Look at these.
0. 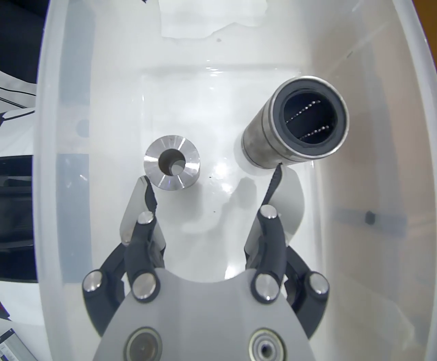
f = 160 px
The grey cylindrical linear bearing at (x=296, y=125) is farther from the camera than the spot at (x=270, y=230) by 1.6 in.
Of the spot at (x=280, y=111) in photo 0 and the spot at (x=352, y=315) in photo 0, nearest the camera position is the spot at (x=280, y=111) in photo 0.
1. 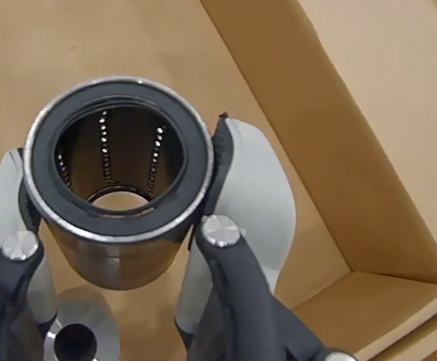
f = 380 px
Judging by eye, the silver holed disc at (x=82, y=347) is 6.2 in from the camera.
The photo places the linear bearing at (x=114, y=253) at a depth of 3.9 in.
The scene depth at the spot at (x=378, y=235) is 8.5 in.
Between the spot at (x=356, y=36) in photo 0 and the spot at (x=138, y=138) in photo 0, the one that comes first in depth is the spot at (x=356, y=36) in photo 0.
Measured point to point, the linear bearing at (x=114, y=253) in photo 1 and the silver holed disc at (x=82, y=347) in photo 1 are 3.3 in apart.
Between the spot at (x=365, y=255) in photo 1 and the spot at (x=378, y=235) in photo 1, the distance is 0.8 in.
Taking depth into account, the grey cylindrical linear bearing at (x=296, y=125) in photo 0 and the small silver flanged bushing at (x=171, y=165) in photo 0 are 3.8 in apart.
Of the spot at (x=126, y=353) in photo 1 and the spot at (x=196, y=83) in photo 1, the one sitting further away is the spot at (x=196, y=83) in photo 1.
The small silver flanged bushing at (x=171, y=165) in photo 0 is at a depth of 4.8 in.
